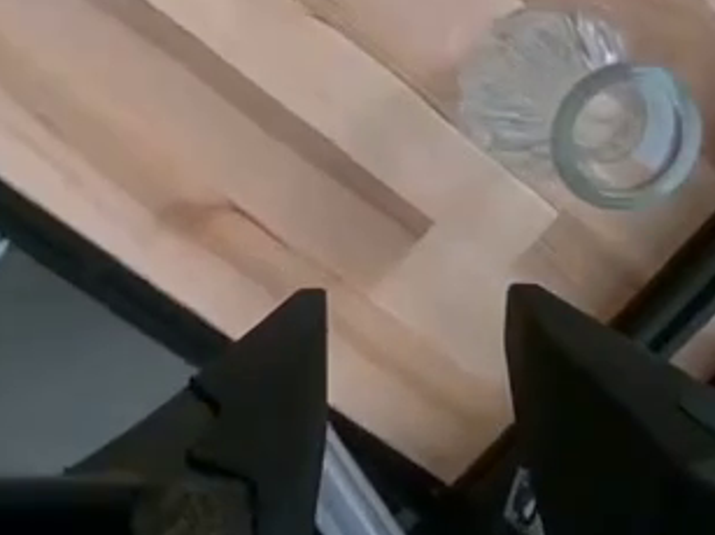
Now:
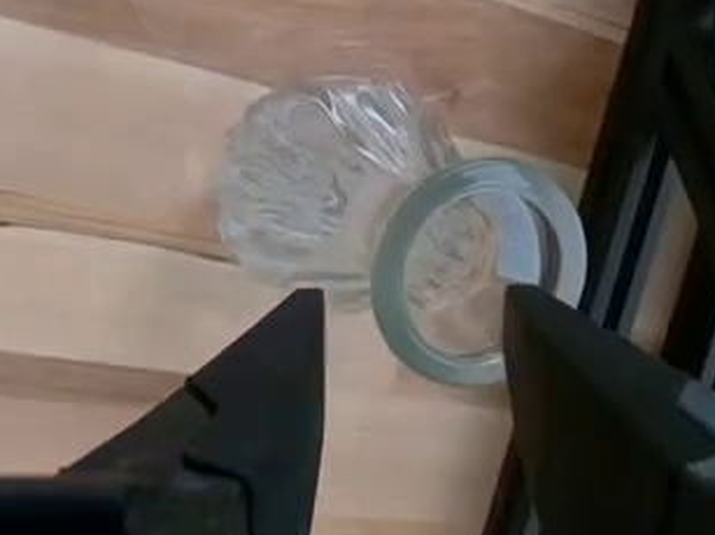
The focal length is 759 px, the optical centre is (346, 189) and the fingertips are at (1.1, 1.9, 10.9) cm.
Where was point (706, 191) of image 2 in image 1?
out of view
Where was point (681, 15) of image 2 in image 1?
out of view
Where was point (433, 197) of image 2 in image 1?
[608, 78]
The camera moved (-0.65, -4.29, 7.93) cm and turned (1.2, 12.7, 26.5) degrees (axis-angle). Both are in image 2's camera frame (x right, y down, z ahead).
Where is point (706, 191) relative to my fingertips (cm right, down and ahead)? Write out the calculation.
Same point in image 1: out of view, so can't triangulate
Estimated depth ~ 21.1 cm
Right of the camera = (x - centre x) * depth / focal length = (706 - 346) * 21.1 / 759 = 10.0 cm
Down from the camera = (y - centre y) * depth / focal length = (191 - 189) * 21.1 / 759 = 0.1 cm
From the fingertips = (right, down, depth) - fingertips = (10.0, 0.1, 21.1) - (1.1, 1.9, 10.9) = (8.9, -1.8, 10.2) cm
Would closing now pinch that exact spot? no
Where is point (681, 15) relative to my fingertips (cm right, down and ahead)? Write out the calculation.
Same point in image 1: out of view, so can't triangulate
Estimated depth ~ 23.4 cm
Right of the camera = (x - centre x) * depth / focal length = (681 - 346) * 23.4 / 759 = 10.3 cm
Down from the camera = (y - centre y) * depth / focal length = (15 - 189) * 23.4 / 759 = -5.4 cm
From the fingertips = (right, down, depth) - fingertips = (10.3, -5.4, 23.4) - (1.1, 1.9, 10.9) = (9.2, -7.3, 12.5) cm
Would closing now pinch that exact spot? no
